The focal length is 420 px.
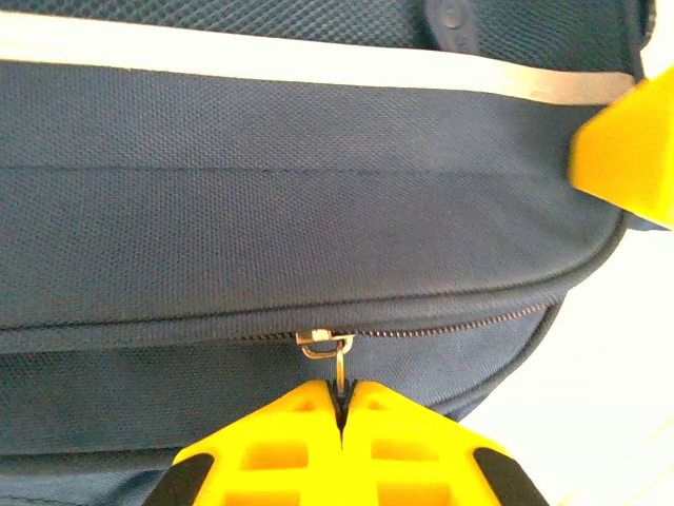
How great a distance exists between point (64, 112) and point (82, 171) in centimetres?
1.3

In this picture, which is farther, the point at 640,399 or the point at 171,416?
the point at 640,399

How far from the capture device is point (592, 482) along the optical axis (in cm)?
25.4

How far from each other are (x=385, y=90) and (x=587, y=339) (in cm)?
21.9

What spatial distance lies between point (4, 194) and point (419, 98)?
0.10m

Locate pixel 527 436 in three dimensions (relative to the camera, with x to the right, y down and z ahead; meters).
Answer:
(0.111, 0.110, 0.242)

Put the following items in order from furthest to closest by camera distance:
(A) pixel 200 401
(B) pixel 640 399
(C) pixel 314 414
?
1. (B) pixel 640 399
2. (A) pixel 200 401
3. (C) pixel 314 414

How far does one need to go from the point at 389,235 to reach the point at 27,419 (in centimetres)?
9.4

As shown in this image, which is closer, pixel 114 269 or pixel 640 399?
pixel 114 269

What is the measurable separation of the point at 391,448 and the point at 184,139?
0.249 ft

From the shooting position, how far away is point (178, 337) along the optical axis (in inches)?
3.34

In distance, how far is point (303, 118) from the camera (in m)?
0.10

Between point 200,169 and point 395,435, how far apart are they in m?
0.07

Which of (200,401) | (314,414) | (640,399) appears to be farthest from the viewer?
(640,399)

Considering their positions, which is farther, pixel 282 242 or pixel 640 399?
pixel 640 399

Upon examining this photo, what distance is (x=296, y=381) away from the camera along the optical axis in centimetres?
11.1

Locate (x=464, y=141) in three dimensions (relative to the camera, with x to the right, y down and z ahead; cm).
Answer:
(3.4, -2.9, 11.1)

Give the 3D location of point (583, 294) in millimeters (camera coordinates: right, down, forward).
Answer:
(146, 26, 244)

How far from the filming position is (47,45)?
86mm

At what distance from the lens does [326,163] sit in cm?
10.0

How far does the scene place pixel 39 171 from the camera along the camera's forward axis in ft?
0.28

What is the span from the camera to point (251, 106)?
0.10m

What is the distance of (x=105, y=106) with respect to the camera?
0.09 m
